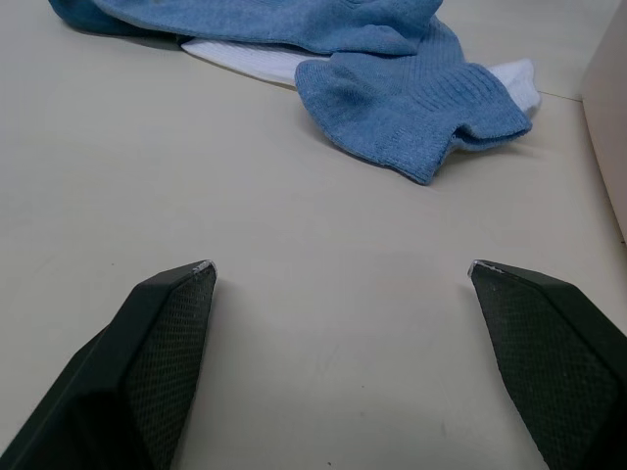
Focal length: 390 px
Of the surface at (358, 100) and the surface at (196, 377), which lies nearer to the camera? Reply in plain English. Looks like the surface at (196, 377).
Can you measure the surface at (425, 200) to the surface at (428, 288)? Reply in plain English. That's roughly 4.3 centimetres.
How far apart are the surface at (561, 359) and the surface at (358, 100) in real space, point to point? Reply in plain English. About 13.2 centimetres apart.
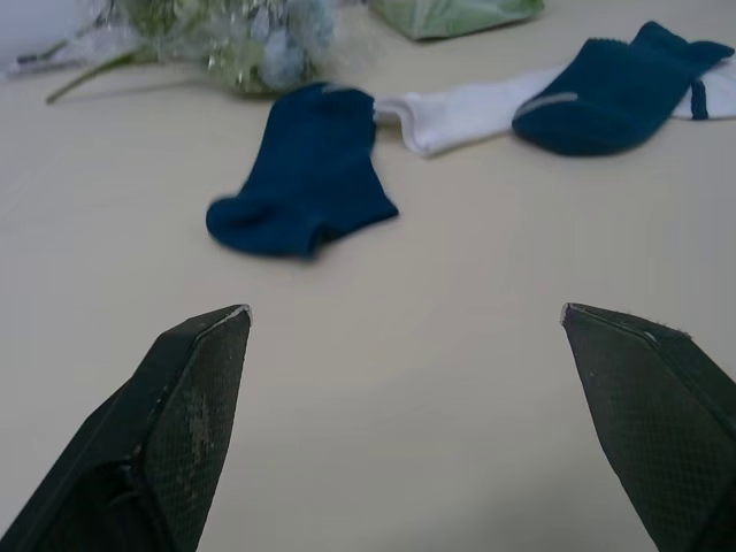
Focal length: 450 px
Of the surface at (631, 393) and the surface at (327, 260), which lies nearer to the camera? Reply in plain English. Looks like the surface at (631, 393).
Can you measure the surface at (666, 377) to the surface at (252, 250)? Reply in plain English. That's roughly 19.5 centimetres.
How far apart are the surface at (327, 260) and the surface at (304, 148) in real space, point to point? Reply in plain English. About 11.2 centimetres apart.
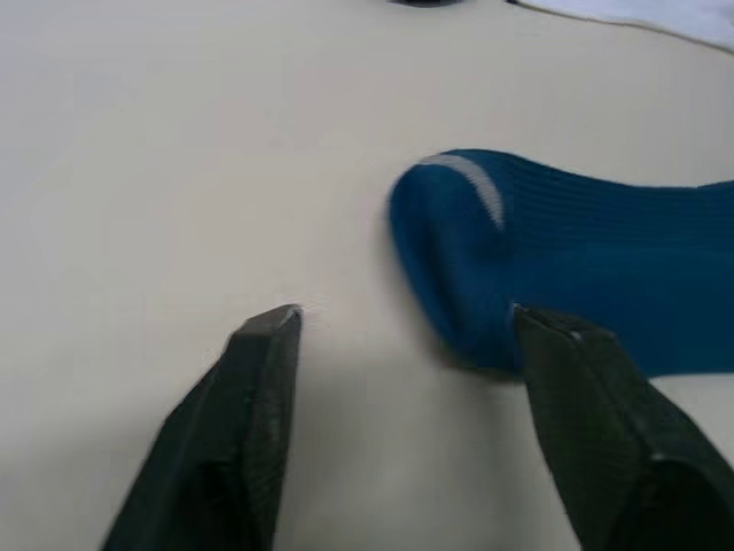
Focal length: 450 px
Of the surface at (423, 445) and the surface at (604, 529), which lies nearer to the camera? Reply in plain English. Looks like the surface at (604, 529).
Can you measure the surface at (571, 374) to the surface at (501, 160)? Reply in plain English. That's roughly 7.2 centimetres.
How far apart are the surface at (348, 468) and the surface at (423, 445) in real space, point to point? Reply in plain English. About 1.7 centimetres apart.
